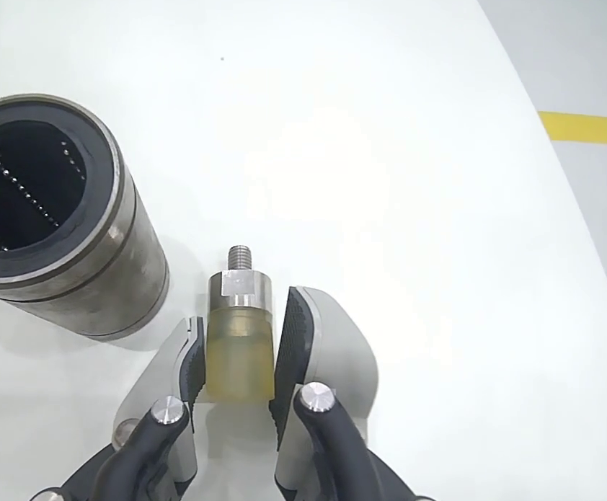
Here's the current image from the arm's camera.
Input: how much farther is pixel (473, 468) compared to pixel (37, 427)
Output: Looks like 1.1 in.
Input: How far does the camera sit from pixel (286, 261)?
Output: Depth: 5.9 in.
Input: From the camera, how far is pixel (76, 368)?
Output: Roughly 4.6 in.
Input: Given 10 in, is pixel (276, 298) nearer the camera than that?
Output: yep
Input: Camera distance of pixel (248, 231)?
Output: About 6.0 in.
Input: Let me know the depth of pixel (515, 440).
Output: I'd estimate 5.6 in.
